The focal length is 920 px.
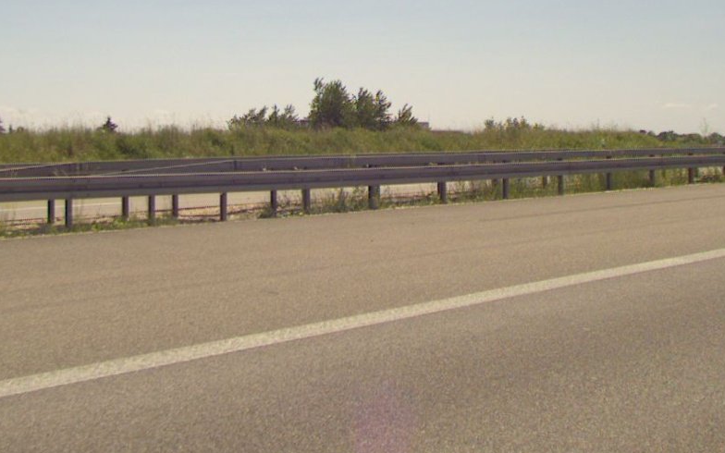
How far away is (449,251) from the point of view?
1063cm

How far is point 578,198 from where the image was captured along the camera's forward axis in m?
18.2

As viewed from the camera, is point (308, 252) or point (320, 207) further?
point (320, 207)

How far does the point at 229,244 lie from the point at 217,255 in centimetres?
87

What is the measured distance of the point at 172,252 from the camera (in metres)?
10.4

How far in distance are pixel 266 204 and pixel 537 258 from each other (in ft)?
26.5

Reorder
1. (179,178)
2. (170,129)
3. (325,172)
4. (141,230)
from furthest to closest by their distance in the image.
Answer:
(170,129) → (325,172) → (179,178) → (141,230)

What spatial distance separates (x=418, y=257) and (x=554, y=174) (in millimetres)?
11951

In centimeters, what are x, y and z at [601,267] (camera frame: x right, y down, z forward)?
(239, 38, 950)

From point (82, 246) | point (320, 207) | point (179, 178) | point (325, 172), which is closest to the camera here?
point (82, 246)

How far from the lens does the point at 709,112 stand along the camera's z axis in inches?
1084

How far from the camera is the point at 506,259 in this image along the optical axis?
1003 cm

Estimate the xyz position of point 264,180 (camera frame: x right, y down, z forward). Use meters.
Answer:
(-1.62, -0.74, 15.10)

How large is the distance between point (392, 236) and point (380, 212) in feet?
10.7

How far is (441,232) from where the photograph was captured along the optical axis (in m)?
12.5

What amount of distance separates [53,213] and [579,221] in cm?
805

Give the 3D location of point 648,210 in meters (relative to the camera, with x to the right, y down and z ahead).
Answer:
(4.78, -0.29, 15.79)

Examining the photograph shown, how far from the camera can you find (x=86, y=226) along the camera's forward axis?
1278 centimetres

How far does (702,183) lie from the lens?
22607 millimetres

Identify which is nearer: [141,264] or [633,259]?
[141,264]

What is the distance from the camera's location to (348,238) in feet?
38.8

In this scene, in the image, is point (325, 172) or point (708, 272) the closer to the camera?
point (708, 272)

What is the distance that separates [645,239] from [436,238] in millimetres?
2622
